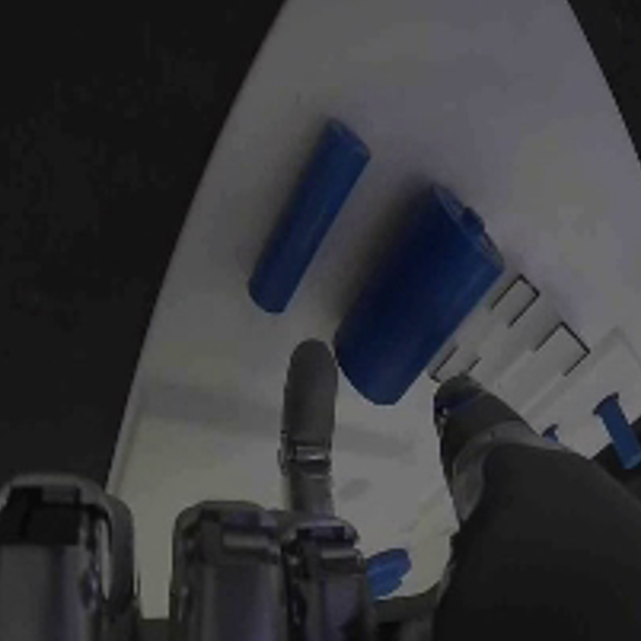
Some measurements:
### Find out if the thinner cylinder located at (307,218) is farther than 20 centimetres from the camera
No.

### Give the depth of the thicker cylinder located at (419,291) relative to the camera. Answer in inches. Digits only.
5.2

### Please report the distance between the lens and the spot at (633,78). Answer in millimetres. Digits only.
134

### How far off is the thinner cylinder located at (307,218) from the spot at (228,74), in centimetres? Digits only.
3.9

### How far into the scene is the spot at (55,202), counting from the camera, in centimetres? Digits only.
12.0

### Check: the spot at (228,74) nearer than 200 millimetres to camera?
Yes.

